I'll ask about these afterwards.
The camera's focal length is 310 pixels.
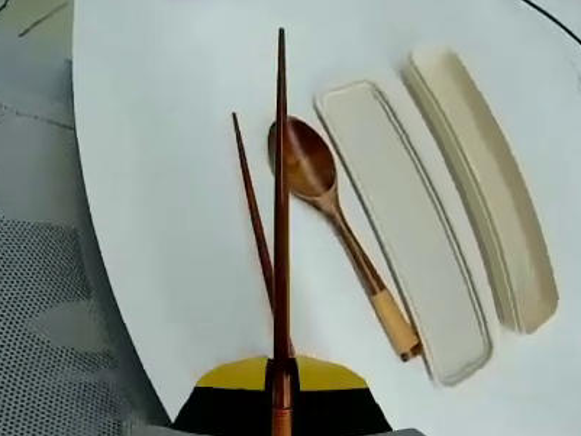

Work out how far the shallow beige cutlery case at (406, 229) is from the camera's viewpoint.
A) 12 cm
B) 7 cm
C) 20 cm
C
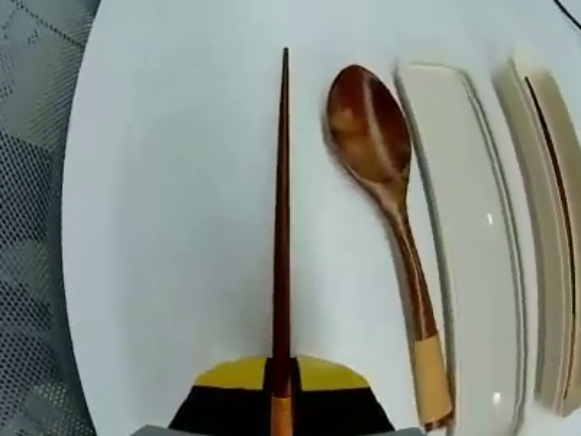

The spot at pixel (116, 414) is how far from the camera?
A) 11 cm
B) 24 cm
A
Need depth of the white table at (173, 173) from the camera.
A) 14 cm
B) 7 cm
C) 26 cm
A
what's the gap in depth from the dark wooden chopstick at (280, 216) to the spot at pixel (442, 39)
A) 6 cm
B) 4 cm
B
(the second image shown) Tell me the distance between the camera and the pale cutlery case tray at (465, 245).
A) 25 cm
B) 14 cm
B
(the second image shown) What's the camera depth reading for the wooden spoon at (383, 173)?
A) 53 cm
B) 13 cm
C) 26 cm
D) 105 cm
B
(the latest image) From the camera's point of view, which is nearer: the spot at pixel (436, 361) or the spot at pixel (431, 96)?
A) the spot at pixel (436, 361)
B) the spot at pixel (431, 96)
A
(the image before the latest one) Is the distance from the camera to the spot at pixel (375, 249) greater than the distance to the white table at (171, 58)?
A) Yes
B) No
B
